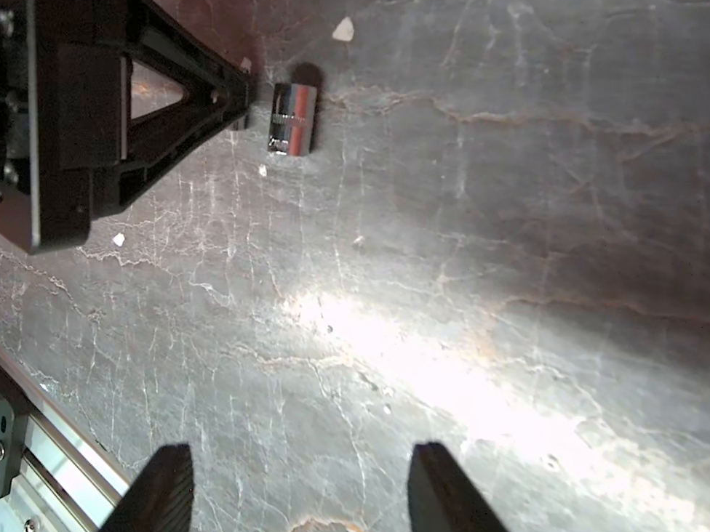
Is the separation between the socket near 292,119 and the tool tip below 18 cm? Yes.
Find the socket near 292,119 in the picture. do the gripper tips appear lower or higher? Lower.
